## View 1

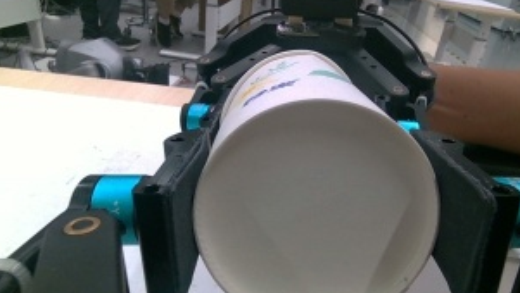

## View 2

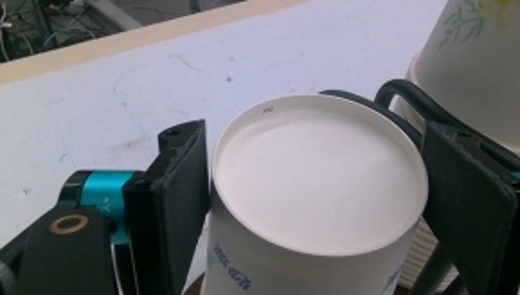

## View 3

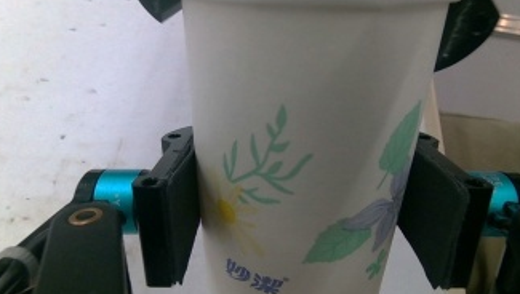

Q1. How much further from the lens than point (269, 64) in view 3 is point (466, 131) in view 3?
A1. The depth of point (466, 131) in view 3 exceeds that of point (269, 64) in view 3 by 0.23 m.

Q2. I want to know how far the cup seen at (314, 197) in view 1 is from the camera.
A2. The cup seen at (314, 197) in view 1 appears at a camera distance of 0.08 m.

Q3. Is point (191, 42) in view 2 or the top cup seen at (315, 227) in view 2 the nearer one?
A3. Of point (191, 42) in view 2 and the top cup seen at (315, 227) in view 2, the lower depth value goes to the top cup seen at (315, 227) in view 2.

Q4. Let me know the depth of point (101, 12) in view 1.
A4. Judging by eye, point (101, 12) in view 1 is 2.38 m from the camera.

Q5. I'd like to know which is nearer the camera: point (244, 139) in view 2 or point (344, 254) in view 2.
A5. Weighing point (244, 139) in view 2 against point (344, 254) in view 2 for camera distance, the nearer is point (344, 254) in view 2.

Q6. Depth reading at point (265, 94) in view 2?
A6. Along the camera's viewing axis, point (265, 94) in view 2 is 0.34 m out.

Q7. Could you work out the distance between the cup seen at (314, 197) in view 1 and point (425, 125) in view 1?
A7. The distance from the cup seen at (314, 197) in view 1 to point (425, 125) in view 1 is 0.11 m.

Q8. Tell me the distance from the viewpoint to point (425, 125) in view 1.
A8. The camera is separated from point (425, 125) in view 1 by 0.16 m.

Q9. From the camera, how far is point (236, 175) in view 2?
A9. Seen from the camera, point (236, 175) in view 2 lies at a depth of 0.09 m.

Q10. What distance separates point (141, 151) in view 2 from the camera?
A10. Point (141, 151) in view 2 lies at roughly 0.29 m from the camera.

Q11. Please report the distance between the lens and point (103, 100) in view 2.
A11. Point (103, 100) in view 2 lies at roughly 0.33 m from the camera.

